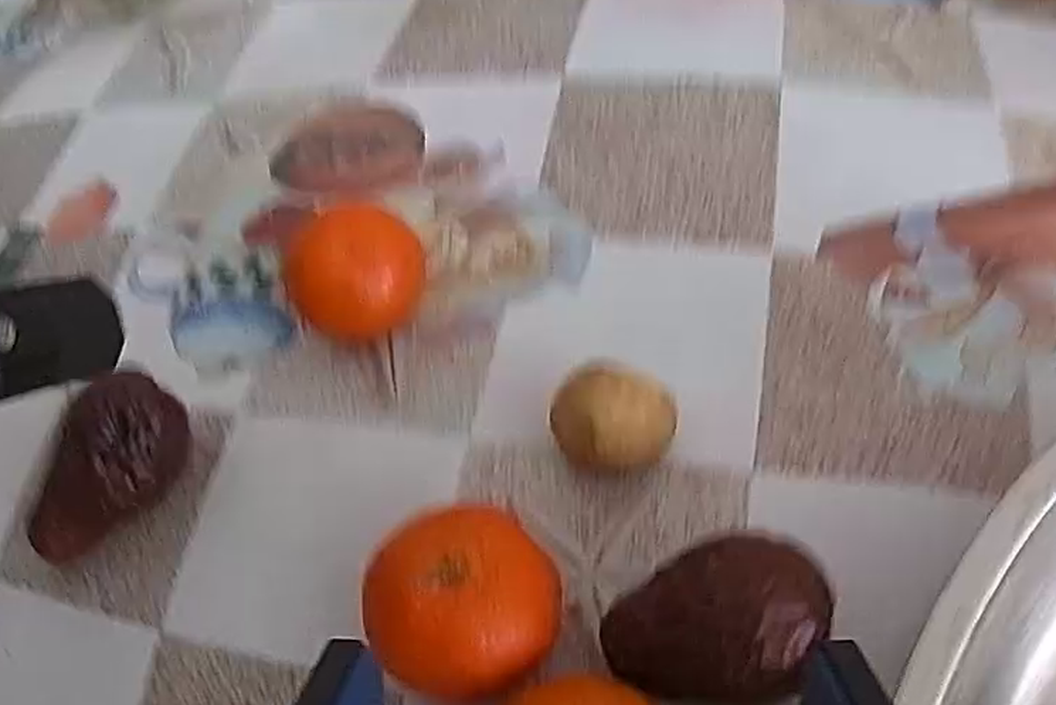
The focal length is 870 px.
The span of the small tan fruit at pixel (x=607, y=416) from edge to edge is 2.8 cm.
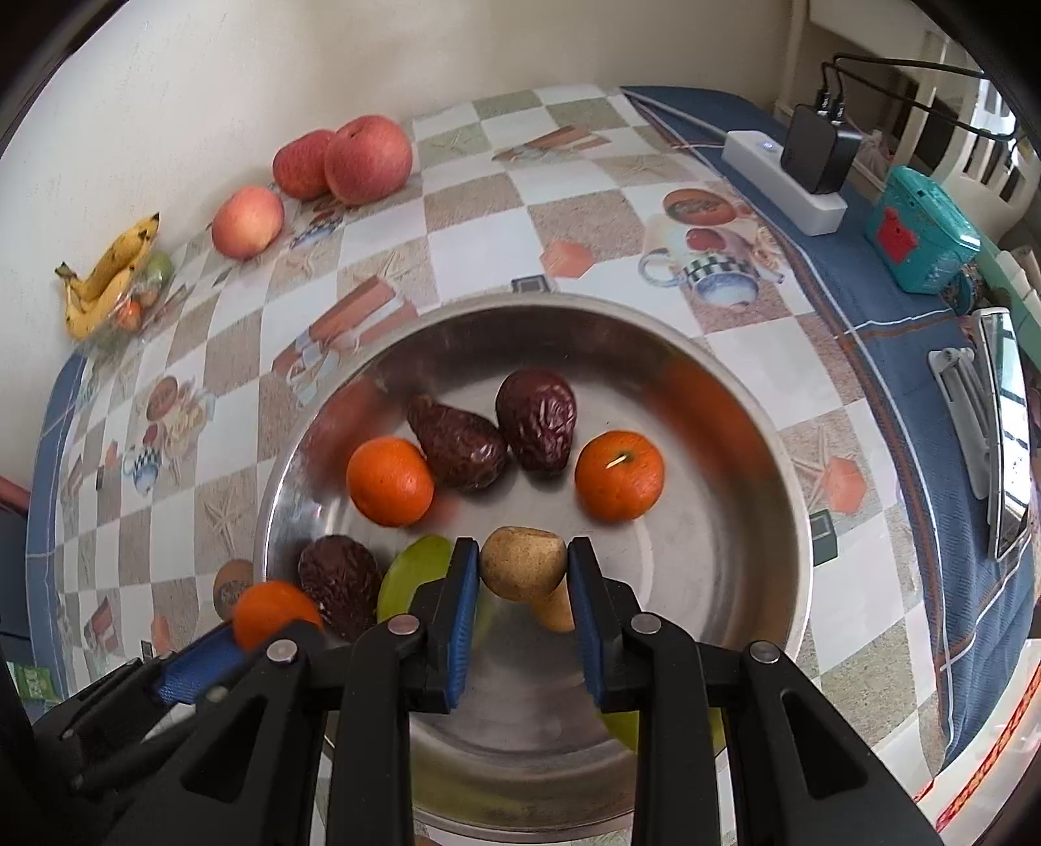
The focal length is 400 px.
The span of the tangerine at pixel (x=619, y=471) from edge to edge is 3.6 cm.
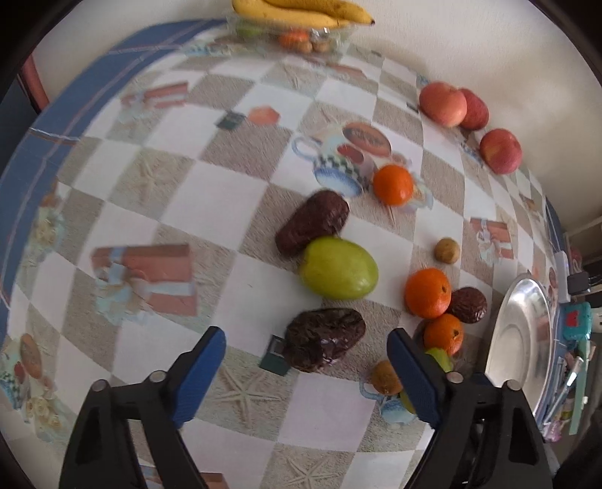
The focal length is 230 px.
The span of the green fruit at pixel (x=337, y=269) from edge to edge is 5.0 cm.
